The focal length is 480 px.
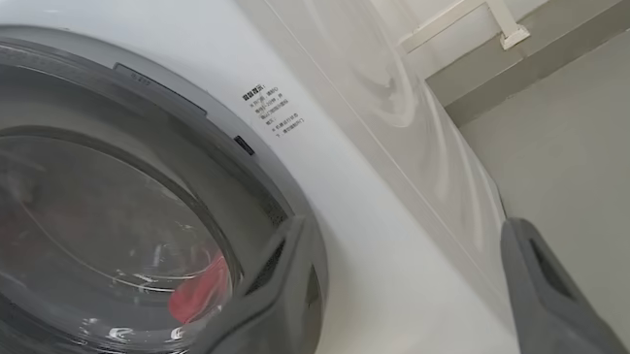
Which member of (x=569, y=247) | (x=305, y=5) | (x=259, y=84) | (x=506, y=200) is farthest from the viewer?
(x=506, y=200)

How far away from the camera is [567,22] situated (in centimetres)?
113.2

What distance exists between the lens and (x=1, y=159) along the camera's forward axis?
510 mm

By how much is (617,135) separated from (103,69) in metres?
0.833

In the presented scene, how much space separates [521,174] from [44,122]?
0.813 metres

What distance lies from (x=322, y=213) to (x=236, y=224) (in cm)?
7.8

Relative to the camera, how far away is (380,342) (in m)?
0.544

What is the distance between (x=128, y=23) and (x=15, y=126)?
0.479 ft

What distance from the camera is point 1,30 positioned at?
41.8cm

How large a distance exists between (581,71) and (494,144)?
0.898 feet

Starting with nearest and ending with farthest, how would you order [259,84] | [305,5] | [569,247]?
[259,84], [305,5], [569,247]

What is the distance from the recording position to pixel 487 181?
0.874 m

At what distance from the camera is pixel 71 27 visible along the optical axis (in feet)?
1.319

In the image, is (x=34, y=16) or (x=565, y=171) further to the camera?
(x=565, y=171)

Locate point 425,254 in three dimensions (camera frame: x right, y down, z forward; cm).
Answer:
(11.0, 7.8, 46.3)

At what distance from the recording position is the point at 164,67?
1.341ft

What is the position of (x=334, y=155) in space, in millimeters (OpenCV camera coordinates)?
(17, -18, 421)

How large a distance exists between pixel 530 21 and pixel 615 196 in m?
0.763

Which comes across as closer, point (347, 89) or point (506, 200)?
point (347, 89)

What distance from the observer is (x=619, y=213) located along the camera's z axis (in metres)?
0.676

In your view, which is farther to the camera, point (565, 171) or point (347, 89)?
point (565, 171)

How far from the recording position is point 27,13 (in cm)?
40.2

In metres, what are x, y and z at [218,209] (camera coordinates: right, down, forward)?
(-0.083, 0.030, 0.438)
